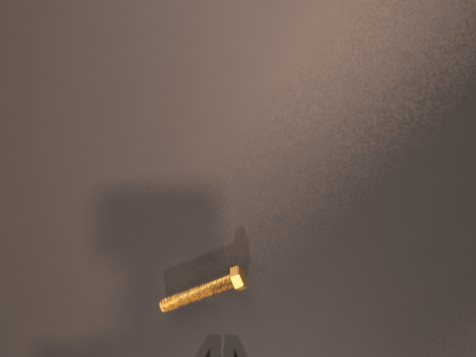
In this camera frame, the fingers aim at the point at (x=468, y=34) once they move up.
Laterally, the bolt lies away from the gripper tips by 0.8 centimeters to the left.
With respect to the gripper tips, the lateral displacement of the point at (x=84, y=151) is 6.9 centimeters to the left.
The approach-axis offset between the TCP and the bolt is 5.1 centimeters.
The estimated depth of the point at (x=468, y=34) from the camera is 14.3 centimeters.
